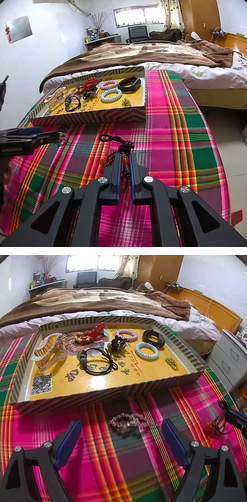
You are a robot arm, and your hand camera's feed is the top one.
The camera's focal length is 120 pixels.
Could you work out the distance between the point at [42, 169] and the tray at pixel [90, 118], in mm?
Approx. 140 mm.
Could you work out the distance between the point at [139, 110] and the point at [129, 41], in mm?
Approx. 2720 mm.
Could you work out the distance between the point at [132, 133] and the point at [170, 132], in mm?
Approx. 64 mm.
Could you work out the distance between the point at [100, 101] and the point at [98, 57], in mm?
Approx. 860 mm.
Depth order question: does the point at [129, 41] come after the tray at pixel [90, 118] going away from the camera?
Yes.
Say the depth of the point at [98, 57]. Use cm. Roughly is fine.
Approx. 93 cm.
